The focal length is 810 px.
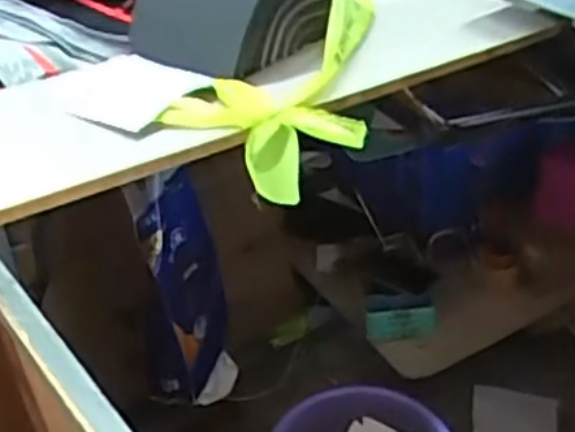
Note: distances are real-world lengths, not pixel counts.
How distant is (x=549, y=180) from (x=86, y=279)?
0.842m

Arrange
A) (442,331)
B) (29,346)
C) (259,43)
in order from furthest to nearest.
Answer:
(442,331) → (259,43) → (29,346)

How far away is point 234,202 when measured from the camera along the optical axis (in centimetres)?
148.7

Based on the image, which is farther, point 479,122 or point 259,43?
point 479,122

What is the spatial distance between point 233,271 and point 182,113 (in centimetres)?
70.3

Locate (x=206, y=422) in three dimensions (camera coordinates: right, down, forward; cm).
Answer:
(-14.7, 37.3, 145.8)

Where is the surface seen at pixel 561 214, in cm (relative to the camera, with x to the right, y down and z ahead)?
(51.0, -0.4, 148.8)

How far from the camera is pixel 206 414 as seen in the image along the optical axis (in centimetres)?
141.9

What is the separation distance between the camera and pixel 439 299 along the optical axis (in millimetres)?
1514

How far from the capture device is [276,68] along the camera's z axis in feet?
3.542

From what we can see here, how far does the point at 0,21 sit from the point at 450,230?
3.100 ft

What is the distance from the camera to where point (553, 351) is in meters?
1.565

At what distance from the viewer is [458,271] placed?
152.1 centimetres

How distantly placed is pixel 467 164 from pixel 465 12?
0.352m

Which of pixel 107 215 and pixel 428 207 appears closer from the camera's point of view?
pixel 107 215

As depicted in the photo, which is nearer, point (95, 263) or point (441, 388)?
point (95, 263)

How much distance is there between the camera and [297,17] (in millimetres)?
1070

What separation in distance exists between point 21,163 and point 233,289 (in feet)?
1.680

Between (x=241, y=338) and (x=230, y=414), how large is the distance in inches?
10.55

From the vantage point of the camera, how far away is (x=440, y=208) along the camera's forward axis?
153.6 centimetres

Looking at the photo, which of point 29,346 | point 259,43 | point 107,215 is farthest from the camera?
point 107,215

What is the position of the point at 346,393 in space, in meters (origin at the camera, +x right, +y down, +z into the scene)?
(0.095, 0.284, 1.285)

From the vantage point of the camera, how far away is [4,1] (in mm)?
1590
